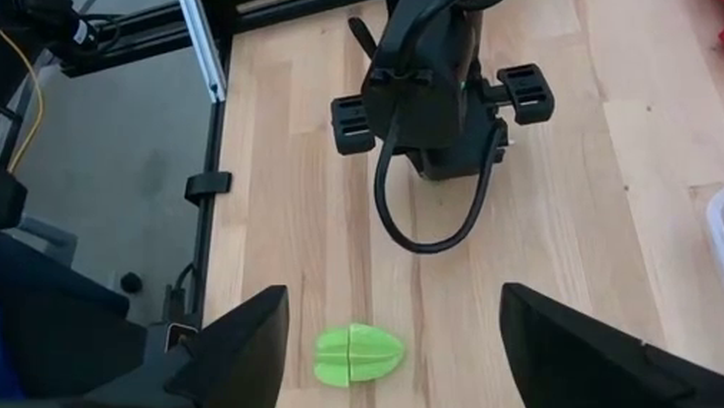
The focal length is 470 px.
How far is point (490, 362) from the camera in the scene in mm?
388

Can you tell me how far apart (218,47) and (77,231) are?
1.43m

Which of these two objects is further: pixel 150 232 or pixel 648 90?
pixel 150 232

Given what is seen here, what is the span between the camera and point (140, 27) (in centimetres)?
67.9

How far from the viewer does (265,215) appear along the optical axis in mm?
507

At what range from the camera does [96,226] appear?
167.1cm

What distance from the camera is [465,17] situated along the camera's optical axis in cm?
29.7

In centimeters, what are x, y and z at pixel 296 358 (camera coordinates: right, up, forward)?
(-6.2, -14.7, 43.3)

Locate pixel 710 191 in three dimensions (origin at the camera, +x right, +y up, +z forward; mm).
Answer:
(292, 10, 397)

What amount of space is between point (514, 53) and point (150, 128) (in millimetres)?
1639

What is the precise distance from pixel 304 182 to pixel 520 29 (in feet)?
0.94

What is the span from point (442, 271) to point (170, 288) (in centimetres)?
27.4

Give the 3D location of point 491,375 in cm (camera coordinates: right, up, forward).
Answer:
(10.8, -14.4, 38.3)

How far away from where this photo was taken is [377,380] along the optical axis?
1.330 ft

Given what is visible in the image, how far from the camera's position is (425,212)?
45.8cm

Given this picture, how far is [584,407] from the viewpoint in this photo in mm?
73

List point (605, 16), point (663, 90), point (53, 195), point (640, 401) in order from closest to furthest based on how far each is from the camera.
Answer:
1. point (640, 401)
2. point (663, 90)
3. point (605, 16)
4. point (53, 195)

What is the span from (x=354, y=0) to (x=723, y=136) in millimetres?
424

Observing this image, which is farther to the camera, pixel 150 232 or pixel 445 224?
pixel 150 232

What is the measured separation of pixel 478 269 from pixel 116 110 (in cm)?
191.2

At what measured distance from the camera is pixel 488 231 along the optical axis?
434 mm

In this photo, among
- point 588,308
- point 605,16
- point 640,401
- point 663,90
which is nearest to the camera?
point 640,401

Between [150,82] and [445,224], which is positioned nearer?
[445,224]
